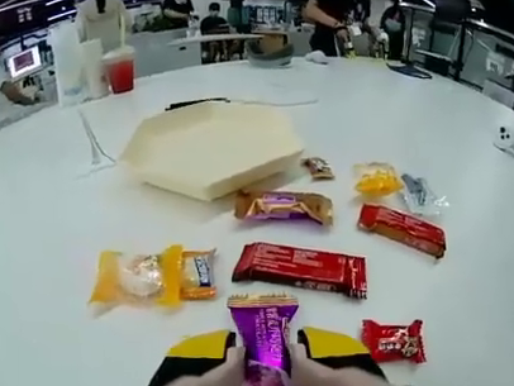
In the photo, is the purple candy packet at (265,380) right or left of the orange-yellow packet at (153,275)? right
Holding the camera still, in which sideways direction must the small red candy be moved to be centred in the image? left
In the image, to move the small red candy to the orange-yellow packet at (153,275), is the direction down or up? up
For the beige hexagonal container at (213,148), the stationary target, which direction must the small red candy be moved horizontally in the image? left
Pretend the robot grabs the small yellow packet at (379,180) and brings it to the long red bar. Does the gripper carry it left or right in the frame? left
